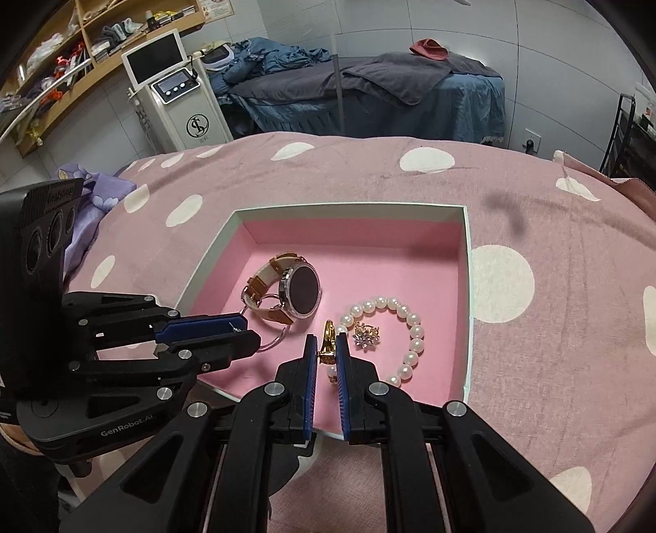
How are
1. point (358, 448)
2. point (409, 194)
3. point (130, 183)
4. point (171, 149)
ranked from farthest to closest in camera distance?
1. point (171, 149)
2. point (130, 183)
3. point (409, 194)
4. point (358, 448)

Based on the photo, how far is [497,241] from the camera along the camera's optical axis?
0.173m

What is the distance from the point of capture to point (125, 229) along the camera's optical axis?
35.3 cm

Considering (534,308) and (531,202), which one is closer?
(534,308)

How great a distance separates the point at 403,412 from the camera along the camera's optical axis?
2.61 inches

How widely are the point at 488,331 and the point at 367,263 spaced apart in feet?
0.352

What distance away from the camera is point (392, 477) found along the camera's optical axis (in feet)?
0.144

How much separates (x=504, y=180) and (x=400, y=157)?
0.132 meters

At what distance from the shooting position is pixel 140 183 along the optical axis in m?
0.454

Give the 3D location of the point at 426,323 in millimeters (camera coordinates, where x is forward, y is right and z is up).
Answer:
(158, 66, -31)

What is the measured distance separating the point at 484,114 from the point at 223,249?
0.851 m

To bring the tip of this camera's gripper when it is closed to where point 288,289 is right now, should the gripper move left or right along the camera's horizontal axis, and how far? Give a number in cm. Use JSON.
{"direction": "left", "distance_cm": 2.7}

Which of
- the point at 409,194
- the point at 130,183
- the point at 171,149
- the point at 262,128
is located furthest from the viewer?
the point at 262,128

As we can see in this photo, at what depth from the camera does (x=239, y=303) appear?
0.699 ft

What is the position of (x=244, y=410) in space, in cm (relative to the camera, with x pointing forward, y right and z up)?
(6.7, -2.6, -4.1)

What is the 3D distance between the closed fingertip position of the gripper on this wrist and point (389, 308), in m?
0.062

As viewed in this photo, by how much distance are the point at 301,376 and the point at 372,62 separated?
897 millimetres

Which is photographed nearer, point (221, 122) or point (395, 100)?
point (395, 100)

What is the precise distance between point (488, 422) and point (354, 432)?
0.102 metres

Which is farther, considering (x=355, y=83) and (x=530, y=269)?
(x=355, y=83)

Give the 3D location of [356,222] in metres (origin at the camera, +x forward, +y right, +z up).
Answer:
(0.190, 0.022, 0.041)

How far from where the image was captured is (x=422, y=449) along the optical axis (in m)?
0.051

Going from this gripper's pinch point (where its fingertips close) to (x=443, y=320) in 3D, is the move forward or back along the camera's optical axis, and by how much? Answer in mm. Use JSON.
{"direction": "forward", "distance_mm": 25}

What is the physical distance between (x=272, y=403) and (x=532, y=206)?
0.260 meters

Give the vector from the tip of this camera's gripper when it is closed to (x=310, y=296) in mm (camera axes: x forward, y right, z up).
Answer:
(51, -14, 22)

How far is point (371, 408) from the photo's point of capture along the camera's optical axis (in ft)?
0.240

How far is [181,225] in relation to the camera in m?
0.307
